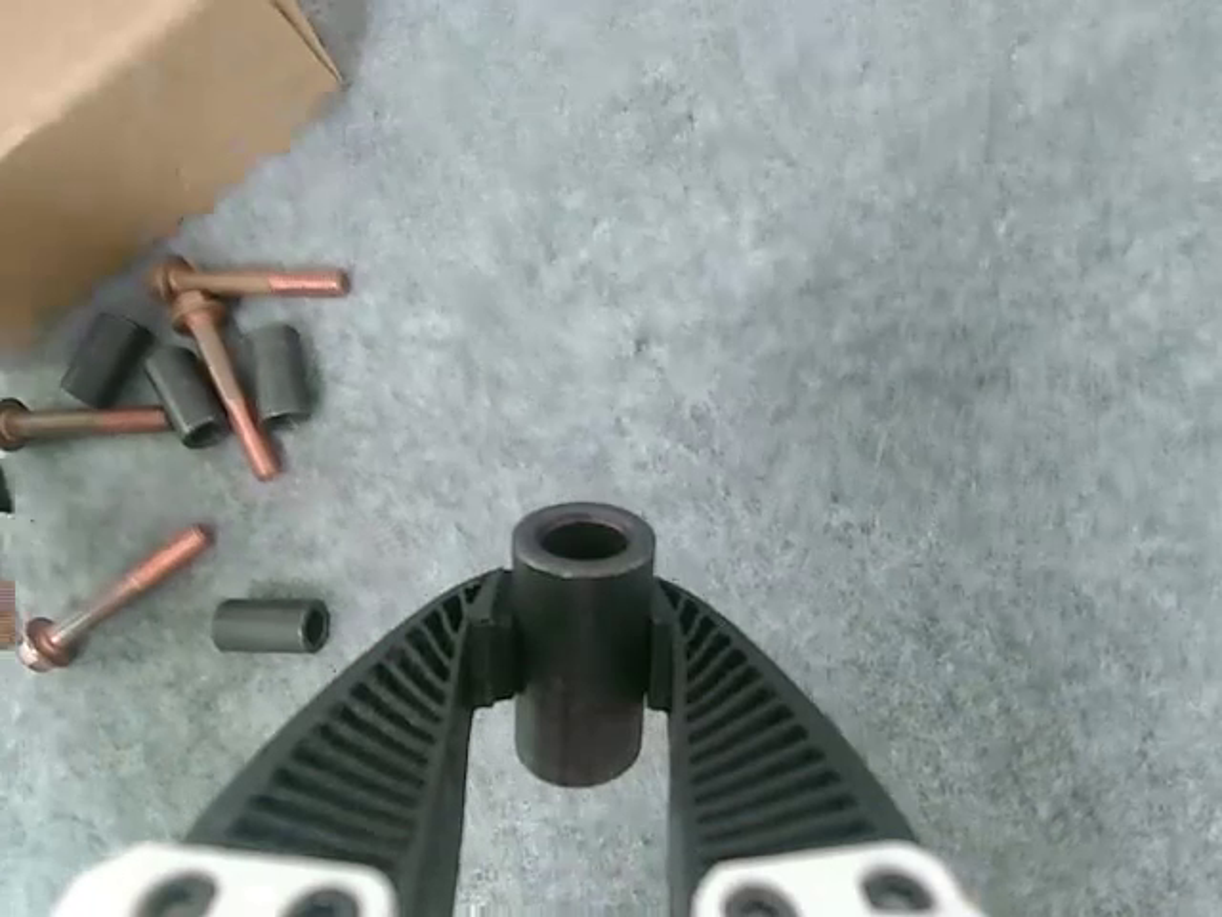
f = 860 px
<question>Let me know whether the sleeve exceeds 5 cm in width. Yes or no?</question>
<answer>no</answer>
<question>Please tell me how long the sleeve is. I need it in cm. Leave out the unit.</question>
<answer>4.3</answer>
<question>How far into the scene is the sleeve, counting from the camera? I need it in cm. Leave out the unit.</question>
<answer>12.2</answer>
